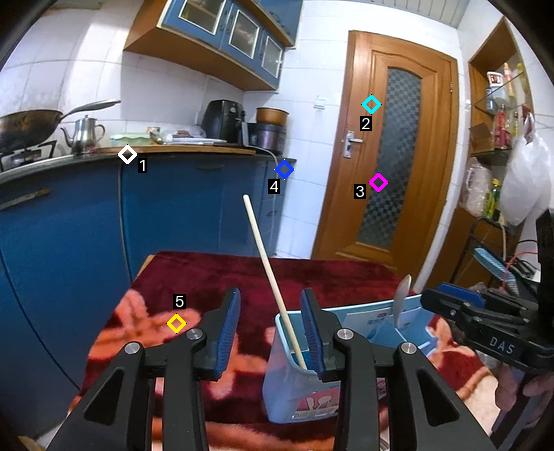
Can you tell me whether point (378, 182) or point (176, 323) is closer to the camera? point (176, 323)
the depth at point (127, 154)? 41.7 centimeters
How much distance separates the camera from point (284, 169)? 143.9 centimeters
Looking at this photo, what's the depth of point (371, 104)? 107.6 centimeters
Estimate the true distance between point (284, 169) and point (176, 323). 134.6 centimeters
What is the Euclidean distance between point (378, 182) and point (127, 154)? 134.6 centimeters
